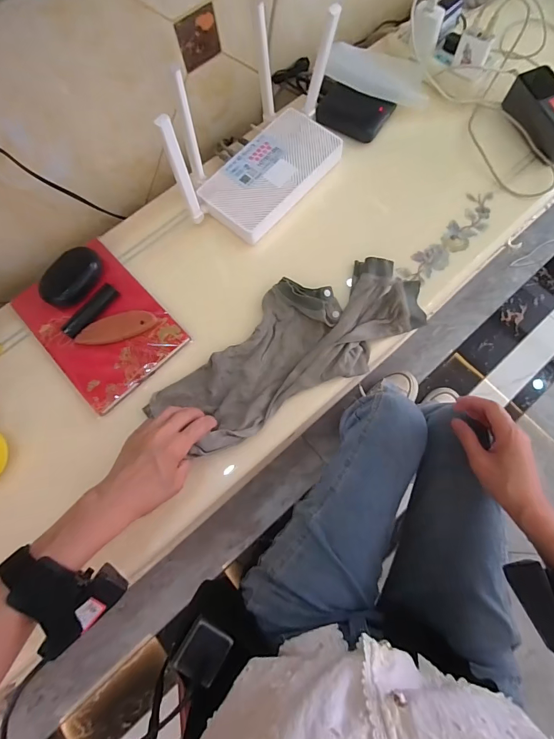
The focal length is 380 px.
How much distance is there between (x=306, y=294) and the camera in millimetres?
496

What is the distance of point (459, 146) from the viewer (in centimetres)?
55.2

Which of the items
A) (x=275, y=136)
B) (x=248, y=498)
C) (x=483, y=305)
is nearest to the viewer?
(x=275, y=136)

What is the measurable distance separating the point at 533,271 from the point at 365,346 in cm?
87.0

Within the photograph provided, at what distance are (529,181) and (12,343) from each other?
0.77 meters

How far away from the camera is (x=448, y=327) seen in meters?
1.00

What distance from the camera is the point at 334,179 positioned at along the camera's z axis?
0.57 meters

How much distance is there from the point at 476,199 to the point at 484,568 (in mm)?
488

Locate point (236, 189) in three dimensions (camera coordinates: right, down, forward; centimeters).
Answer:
(-5.5, -25.3, 52.2)

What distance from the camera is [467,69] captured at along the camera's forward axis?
540 mm

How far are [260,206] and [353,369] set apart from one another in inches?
10.17

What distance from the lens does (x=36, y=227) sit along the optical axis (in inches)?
21.66

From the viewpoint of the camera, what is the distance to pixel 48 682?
85.7 centimetres

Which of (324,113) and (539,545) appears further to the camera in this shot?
(324,113)

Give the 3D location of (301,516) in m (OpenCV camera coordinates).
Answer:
(0.031, 0.180, 0.472)

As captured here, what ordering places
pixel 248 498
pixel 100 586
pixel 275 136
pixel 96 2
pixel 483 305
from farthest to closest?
pixel 483 305, pixel 248 498, pixel 275 136, pixel 96 2, pixel 100 586

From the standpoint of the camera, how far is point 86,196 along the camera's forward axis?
535 mm

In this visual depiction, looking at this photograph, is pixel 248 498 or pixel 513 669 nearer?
pixel 513 669

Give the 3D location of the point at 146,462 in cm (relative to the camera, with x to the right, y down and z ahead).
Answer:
(-12.3, 8.8, 36.7)

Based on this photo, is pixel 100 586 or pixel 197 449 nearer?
pixel 100 586

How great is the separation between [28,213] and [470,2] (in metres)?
0.83

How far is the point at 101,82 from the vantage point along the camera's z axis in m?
0.45

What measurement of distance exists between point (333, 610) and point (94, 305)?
1.556 feet
